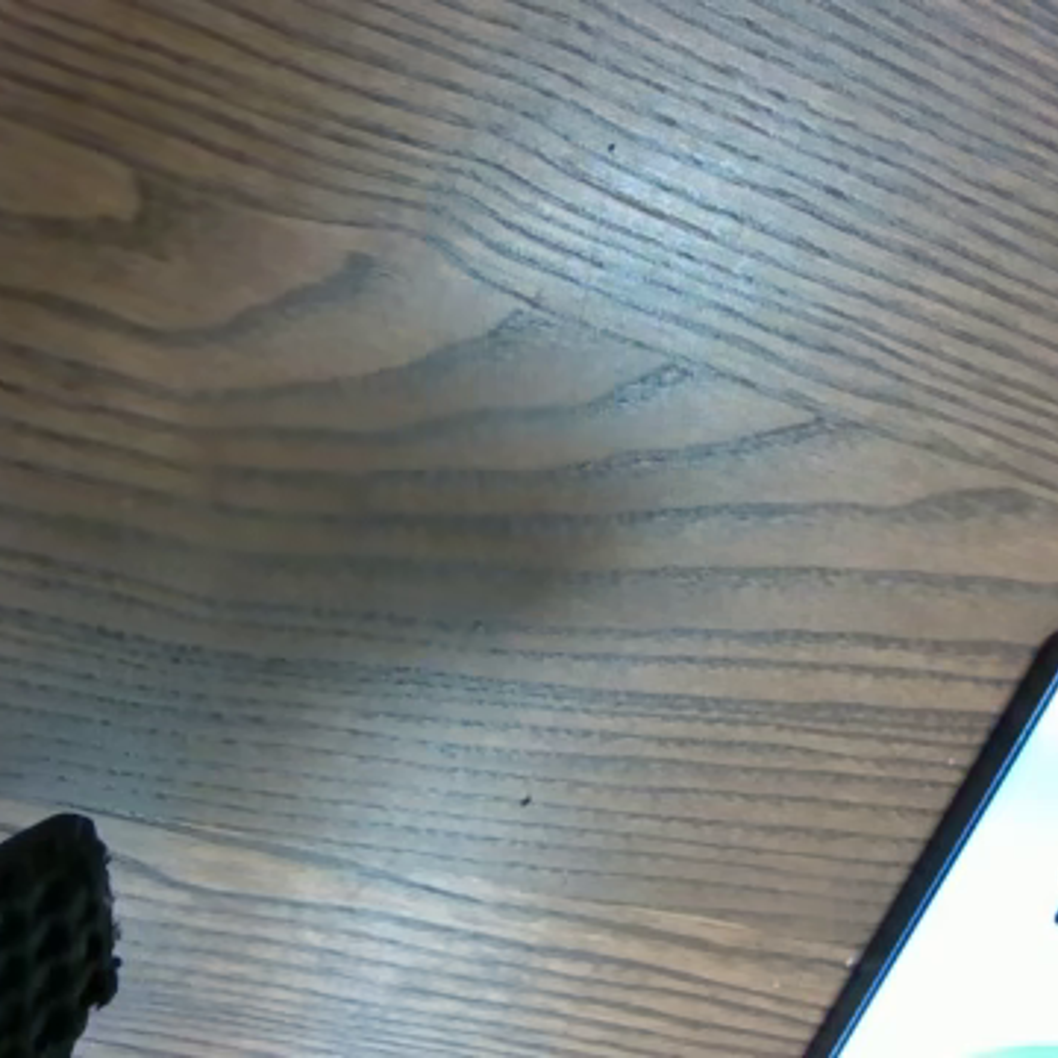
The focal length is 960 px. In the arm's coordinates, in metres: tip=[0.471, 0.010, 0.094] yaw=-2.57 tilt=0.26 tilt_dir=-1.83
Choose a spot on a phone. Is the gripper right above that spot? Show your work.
Phone: pixel (968, 988)
Where the gripper would land: (471, 558)
Offset right in the image ≈ 0.124 m
Offset up in the image ≈ -0.119 m
Image right, in the arm's axes = (cos(yaw), sin(yaw)) = (cos(-2.57), sin(-2.57)) = (-0.841, -0.541)
Image up, in the arm's axes = (-sin(yaw), cos(yaw)) = (0.541, -0.841)
Move = offset right × image right + offset up × image up = 0.124 × (-0.841, -0.541) + (-0.119) × (0.541, -0.841) = (-0.169, 0.033) m
Target = tip + move = (0.471, 0.010) + (-0.169, 0.033) = (0.302, 0.043) m
Length of the move = √((-0.169)² + 0.033²) = 0.172 m
Lined up (within 0.02 m)? 0.172 ≥ 0.02, so no
